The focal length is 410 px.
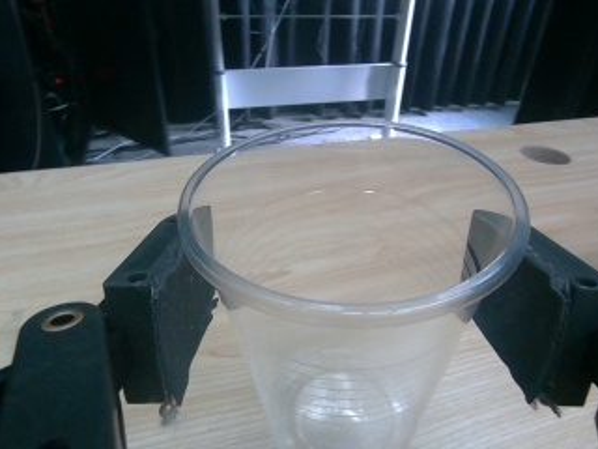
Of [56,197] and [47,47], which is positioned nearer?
[56,197]

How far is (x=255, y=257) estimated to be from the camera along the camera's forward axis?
0.422ft

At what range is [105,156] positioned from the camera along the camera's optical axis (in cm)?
174.8

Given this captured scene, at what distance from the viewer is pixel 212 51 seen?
1.46 meters

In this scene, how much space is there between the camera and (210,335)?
0.704 ft

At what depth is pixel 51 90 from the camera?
4.818 feet

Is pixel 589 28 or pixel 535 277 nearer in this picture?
pixel 535 277

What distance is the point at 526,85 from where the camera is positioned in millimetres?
1387

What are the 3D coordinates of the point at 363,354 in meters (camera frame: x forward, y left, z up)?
(0.073, -0.012, -0.024)

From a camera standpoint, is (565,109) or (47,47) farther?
(47,47)

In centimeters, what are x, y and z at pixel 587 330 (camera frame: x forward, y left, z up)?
(7.1, -5.1, -1.9)

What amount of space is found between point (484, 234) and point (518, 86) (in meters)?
2.65

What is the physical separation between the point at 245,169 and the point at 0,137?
1359 mm

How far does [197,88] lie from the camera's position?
2009 mm

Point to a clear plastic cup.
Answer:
(354, 309)

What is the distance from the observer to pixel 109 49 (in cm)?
151.0

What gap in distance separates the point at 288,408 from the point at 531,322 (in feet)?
0.18

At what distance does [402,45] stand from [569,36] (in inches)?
22.50
